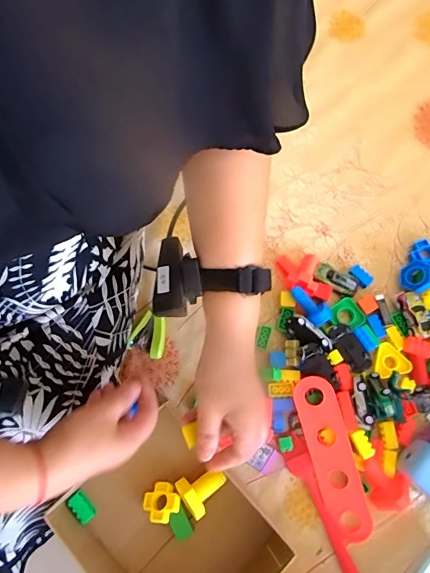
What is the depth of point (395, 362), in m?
0.51
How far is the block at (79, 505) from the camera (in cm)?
45.5
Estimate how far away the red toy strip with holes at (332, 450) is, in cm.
48.5
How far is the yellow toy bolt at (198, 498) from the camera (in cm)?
46.5
